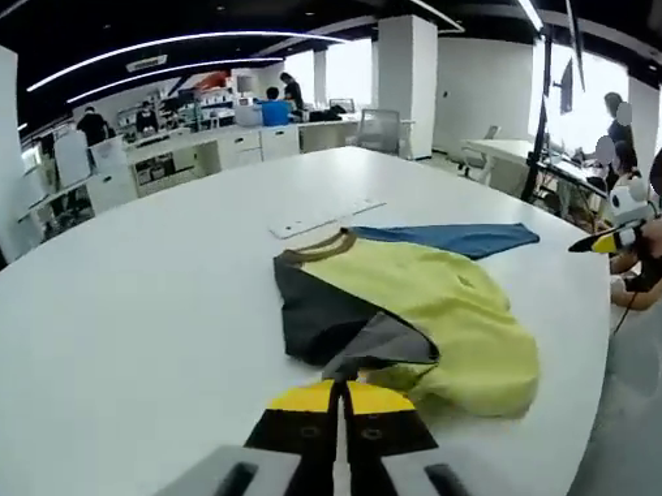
The z-distance from the camera to the point at x=434, y=163 is 13.6 feet.
The depth gap between the point at x=301, y=406 and the farther point at x=366, y=116 is 8.9 feet.
From the lens, the point at x=519, y=64 is about 9.8 feet away.
